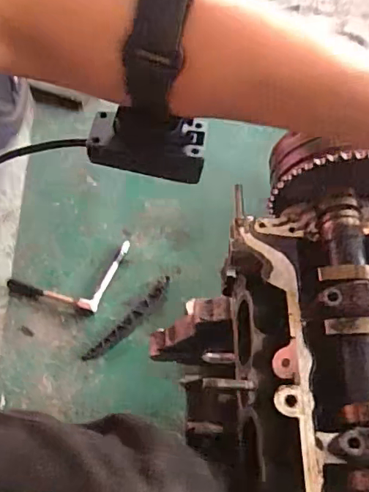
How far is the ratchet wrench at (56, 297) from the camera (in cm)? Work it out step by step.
Edge pixels: (7, 287), (130, 246)
True size across the line of sight: about 26.2 cm
Size in pixels = sqrt((130 - 7)^2 + (287 - 246)^2) = 130 px
Focal length: about 490 px
Distance = focal length * true size / size in pixels = 490 * 26.2 / 130 = 98.8 cm
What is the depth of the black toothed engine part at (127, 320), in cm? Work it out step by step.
Edge pixels: (87, 361), (170, 277)
True size across the line of sight: about 22.1 cm
Size in pixels = sqrt((170 - 87)^2 + (361 - 277)^2) = 118 px
Distance = focal length * true size / size in pixels = 490 * 22.1 / 118 = 91.8 cm
